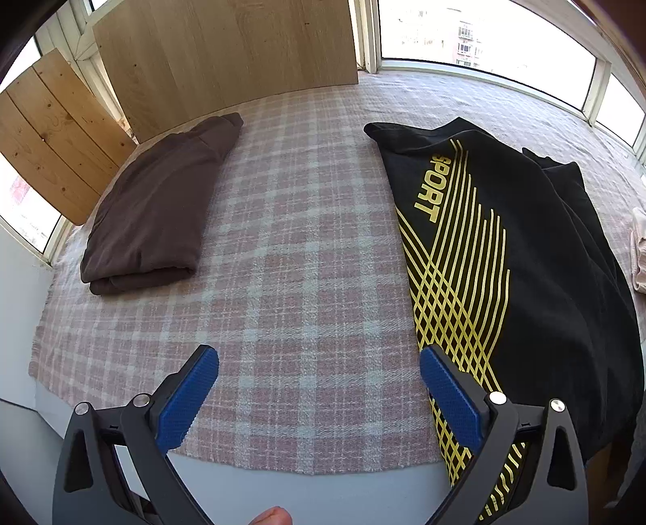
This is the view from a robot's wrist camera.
From the camera's viewpoint, is the surface at (370, 132) closer in than the plaid blanket @ (291, 250)? True or false?
False.
What's the depth of the folded brown garment @ (158, 202) in this frame? Roughly is fine.
The folded brown garment @ (158, 202) sits about 22 centimetres away.
How much distance separates the camera from the surface at (189, 294)? Roughly is fine.
About 22 centimetres from the camera.
So how far away from us is the surface at (365, 421) in this picture? Roughly is fine.
It's about 15 centimetres away.
Depth of the surface at (342, 433) from the viewer? Roughly is fine.
The depth is 15 centimetres.
How far back from the lens is the surface at (510, 190)? Roughly is fine.
20 centimetres, roughly.
i need the depth for the surface at (257, 67)
Roughly is fine.
The camera is 36 centimetres from the surface at (257, 67).
